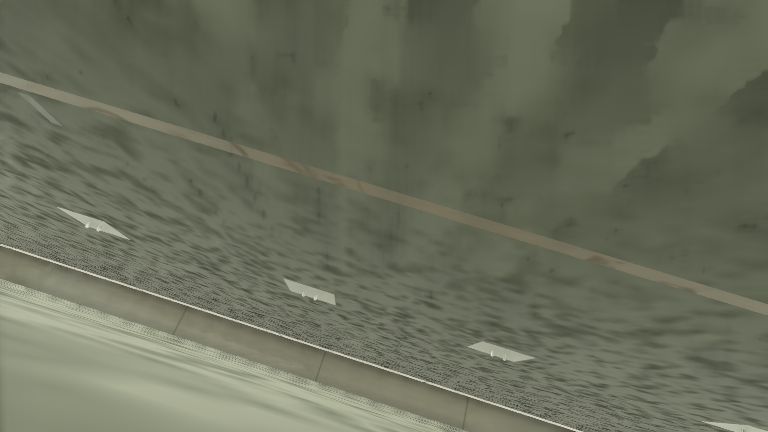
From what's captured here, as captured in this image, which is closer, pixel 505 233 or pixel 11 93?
pixel 505 233

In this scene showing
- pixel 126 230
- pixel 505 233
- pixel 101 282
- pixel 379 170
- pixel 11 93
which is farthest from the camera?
pixel 101 282

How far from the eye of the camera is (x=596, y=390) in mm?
627

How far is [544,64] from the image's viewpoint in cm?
13.1

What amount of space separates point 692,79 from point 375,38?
0.104 m

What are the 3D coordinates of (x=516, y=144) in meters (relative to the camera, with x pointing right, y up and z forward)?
(0.058, 0.032, 0.169)

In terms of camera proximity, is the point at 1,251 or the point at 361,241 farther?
the point at 1,251

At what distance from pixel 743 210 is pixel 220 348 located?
166.6 cm

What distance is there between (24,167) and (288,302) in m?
0.440

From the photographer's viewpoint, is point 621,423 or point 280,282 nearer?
point 280,282

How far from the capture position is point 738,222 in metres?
0.172

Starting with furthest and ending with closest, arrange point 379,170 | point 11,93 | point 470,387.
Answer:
point 470,387, point 11,93, point 379,170

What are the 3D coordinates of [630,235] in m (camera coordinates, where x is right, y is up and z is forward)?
(0.132, -0.010, 0.206)

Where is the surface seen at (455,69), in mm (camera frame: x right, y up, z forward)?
(27, 55, 143)

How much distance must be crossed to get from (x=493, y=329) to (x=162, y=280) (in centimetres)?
91.8

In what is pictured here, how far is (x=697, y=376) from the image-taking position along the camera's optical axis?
1.304 ft

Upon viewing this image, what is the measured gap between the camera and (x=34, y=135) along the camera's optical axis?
334 mm

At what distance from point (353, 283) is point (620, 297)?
28.3 centimetres

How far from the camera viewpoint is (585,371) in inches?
20.75

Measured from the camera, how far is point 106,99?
0.788 feet

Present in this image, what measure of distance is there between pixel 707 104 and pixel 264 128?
0.197m

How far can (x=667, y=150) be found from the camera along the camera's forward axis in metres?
0.148

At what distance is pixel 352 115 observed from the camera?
184 mm
